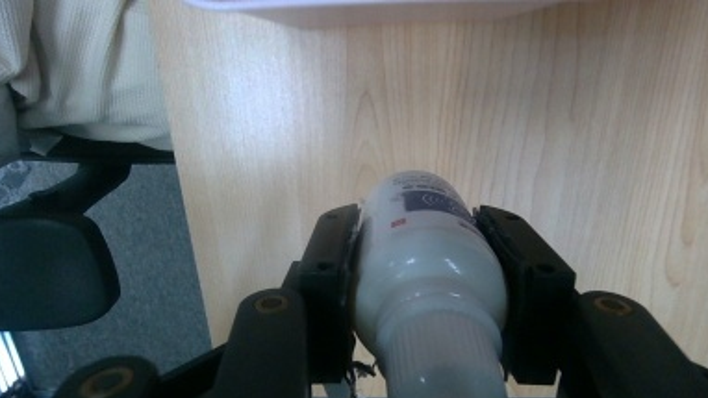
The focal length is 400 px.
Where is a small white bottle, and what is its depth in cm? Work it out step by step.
Location: (429, 297)
Edge pixels: (351, 308), (505, 308)
Span in the image = 505 − 351 = 154 px
True span ≈ 2.9 cm
Depth = focal length × true span / span in the image = 400 × 2.9 / 154 = 7.5 cm
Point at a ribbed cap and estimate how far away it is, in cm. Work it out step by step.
Location: (440, 348)
Edge pixels: (387, 384), (501, 372)
Span in the image = √((501 − 387)² + (384 − 372)²) = 115 px
True span ≈ 1.7 cm
Depth = focal length × true span / span in the image = 400 × 1.7 / 115 = 5.9 cm
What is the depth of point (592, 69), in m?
0.24
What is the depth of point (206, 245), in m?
0.29
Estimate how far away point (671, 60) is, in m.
0.24
